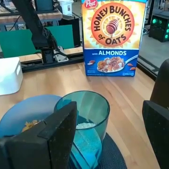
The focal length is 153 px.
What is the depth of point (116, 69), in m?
0.594
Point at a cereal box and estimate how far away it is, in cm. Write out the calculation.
Pixel: (113, 37)
Edge pixels: (83, 38), (140, 38)
Size in pixels = 140 - 83 = 57 px
True size ~ 19.8 cm
Depth = focal length * true size / size in pixels = 153 * 19.8 / 57 = 53.1 cm
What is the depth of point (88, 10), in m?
0.484
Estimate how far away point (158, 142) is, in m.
0.084
